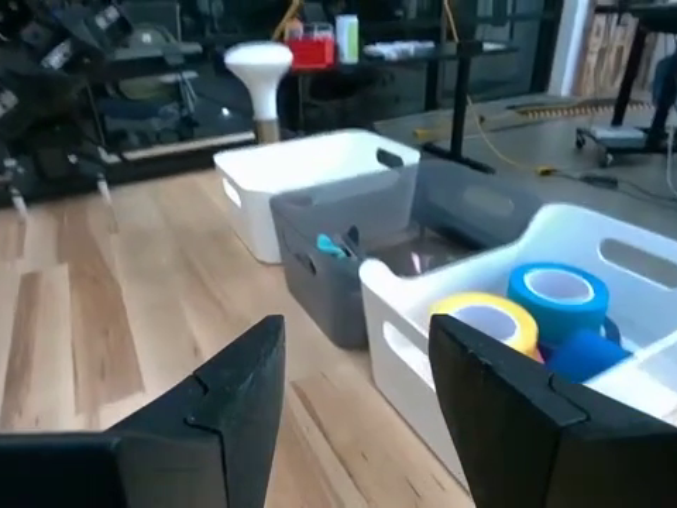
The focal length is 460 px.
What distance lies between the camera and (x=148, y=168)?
67.8 centimetres

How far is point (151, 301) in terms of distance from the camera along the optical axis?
39.4 centimetres

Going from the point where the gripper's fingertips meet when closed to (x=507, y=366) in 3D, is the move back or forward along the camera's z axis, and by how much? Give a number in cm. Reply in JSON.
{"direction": "back", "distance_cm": 3.2}

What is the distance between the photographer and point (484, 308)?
28.6cm

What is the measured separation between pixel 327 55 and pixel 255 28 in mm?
1476

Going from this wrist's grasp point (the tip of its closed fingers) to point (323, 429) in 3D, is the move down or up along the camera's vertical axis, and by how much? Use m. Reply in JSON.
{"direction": "down", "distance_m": 0.086}

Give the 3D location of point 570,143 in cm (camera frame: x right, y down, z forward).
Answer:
(182.1, -87.1, 363.8)

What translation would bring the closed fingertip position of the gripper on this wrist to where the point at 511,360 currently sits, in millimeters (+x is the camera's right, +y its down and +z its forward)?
(24, 0, -30)

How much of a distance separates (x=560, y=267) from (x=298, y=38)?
7.614 feet

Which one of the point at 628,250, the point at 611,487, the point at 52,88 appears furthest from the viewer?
the point at 52,88

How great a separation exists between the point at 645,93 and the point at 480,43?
1.67 m

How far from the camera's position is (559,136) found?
3.80 m

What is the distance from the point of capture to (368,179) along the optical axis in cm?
43.1

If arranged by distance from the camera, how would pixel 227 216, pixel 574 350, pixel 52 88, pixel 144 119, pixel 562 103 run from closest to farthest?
pixel 574 350 → pixel 52 88 → pixel 227 216 → pixel 144 119 → pixel 562 103

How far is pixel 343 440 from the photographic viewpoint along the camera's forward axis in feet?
0.87

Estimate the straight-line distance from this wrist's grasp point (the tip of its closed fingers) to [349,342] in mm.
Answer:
224

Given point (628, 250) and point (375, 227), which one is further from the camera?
point (375, 227)

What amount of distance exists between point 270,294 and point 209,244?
127mm

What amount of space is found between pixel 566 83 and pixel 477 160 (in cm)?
242.0

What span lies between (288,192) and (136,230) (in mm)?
237

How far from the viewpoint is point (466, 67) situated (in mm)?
3082

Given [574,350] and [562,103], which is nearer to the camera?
[574,350]

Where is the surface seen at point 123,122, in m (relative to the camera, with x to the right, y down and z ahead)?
(-1.446, -0.886, 2.992)

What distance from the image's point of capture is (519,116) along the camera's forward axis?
4245 millimetres

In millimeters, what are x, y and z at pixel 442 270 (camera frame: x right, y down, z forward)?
(71, 11, 318)

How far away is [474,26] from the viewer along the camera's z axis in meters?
4.16
